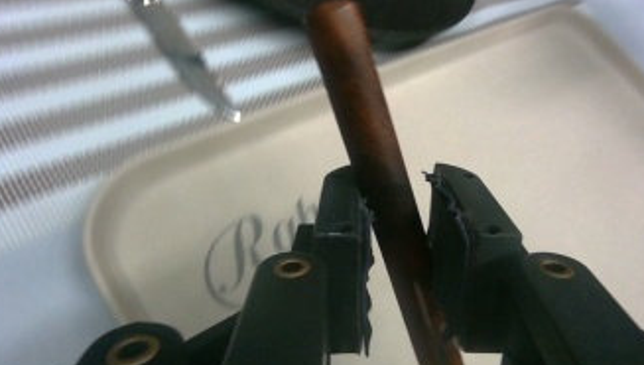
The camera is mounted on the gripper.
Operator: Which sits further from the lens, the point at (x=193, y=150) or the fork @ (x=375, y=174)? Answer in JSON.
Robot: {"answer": "point at (x=193, y=150)"}
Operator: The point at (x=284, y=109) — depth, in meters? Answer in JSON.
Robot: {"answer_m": 0.194}
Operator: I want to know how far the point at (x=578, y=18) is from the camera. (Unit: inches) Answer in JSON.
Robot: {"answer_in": 12.8}
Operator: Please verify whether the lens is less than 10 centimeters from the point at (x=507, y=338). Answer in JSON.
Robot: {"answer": true}
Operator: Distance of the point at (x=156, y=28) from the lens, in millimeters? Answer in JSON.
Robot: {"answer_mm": 209}
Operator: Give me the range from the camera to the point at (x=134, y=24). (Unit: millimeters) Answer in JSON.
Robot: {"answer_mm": 208}
